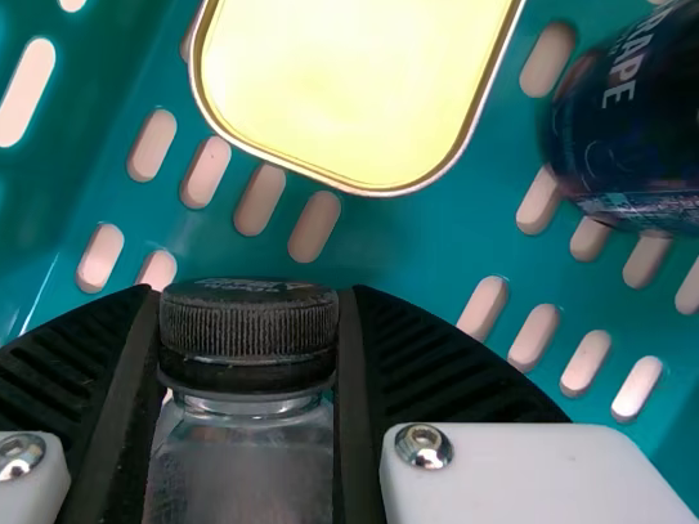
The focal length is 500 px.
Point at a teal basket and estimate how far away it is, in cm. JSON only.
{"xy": [48, 179], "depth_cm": 13.3}
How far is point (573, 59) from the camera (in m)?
0.142
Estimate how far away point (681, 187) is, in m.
0.098
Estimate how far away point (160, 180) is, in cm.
14.9
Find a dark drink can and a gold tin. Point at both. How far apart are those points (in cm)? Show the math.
Dark drink can: pixel (619, 128), depth ≈ 10.8 cm
Gold tin: pixel (343, 66), depth ≈ 9.6 cm
Offset in the image plane ≈ 6.2 cm
Depth offset = 10.8 − 9.6 = 1.2 cm
Total distance = √(offset in the image plane² + depth offset²) = √(6.2² + 1.2²) = 6.3 cm
